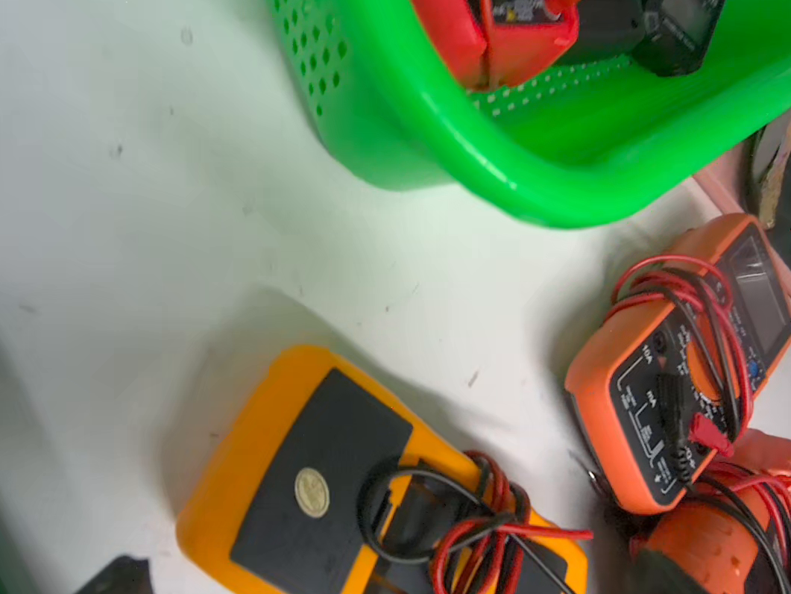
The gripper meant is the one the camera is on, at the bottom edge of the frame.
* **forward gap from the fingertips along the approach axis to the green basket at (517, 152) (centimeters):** 5.4
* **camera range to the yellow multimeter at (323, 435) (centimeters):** 14.6
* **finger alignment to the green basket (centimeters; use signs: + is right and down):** [2.9, -6.2]
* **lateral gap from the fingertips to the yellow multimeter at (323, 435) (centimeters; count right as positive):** -2.0
